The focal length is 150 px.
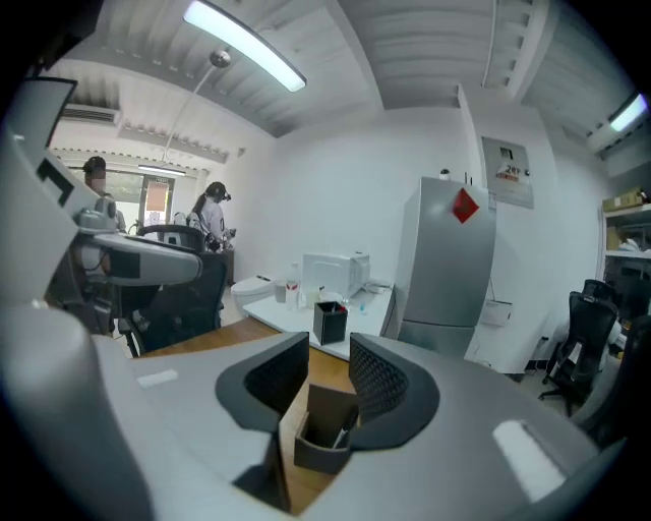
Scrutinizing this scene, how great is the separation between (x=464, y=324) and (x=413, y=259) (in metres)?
0.53

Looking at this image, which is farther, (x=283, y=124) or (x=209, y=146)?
(x=209, y=146)

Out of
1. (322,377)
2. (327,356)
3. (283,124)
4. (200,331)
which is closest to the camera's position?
(322,377)

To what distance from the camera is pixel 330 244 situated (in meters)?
1.67

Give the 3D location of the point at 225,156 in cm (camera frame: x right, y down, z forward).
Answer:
(-239.0, -238.8, 276.1)

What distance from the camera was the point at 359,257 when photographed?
2.953 feet

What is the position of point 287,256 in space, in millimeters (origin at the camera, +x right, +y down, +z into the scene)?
(-544, -31, 1983)

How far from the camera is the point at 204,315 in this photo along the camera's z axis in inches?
23.14

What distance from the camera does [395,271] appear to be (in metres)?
1.36

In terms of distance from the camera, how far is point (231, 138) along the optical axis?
2.17 m

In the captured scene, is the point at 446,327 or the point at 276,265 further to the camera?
the point at 276,265

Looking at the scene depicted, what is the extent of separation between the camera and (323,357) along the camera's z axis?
42.9 cm

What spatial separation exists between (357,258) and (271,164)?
2187 millimetres

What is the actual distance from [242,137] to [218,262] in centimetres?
296.3

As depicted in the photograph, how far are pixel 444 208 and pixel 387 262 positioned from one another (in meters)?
0.76

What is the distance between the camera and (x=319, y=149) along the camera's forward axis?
1664 millimetres

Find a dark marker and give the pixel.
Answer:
(343, 429)

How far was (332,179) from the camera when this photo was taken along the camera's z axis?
5.290 feet
